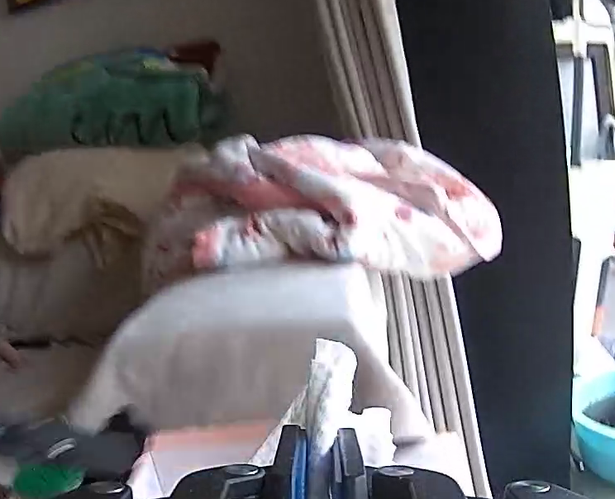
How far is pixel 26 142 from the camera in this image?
1158 millimetres

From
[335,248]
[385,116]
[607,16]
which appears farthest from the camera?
[607,16]

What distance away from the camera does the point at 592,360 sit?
1.457 meters

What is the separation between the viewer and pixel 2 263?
1.205m

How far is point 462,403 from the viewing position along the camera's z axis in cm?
97.5

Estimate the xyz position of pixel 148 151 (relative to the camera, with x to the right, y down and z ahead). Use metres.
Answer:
(-0.300, -0.187, 1.131)

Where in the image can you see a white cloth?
[329,391]

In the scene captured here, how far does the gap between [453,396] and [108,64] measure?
92.2 centimetres

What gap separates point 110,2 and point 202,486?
4.742ft

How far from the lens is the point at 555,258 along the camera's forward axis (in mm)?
1062

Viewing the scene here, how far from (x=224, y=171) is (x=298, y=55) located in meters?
0.603

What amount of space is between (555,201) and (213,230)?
64.3 cm

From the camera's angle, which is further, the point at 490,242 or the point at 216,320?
the point at 490,242

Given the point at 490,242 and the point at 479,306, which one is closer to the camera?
the point at 490,242

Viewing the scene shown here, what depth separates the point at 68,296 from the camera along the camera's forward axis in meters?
1.188

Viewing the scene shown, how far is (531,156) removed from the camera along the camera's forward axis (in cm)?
102.1

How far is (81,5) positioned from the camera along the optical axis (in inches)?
52.16

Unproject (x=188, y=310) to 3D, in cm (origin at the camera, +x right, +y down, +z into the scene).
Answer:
(-11.7, 5.9, 59.4)
